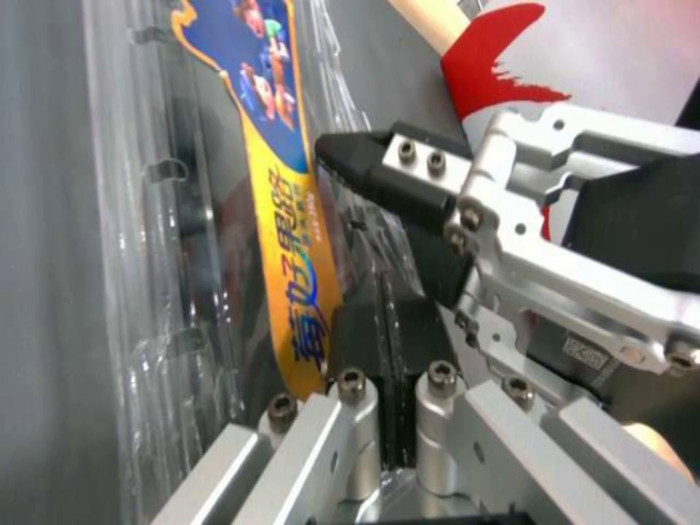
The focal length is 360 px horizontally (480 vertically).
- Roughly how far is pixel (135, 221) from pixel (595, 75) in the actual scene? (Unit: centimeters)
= 30.5
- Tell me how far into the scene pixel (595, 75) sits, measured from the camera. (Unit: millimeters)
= 259
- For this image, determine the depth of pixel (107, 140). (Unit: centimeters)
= 11.2
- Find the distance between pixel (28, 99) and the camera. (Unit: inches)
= 4.1
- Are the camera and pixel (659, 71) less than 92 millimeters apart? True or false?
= false
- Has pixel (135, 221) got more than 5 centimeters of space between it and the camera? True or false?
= true
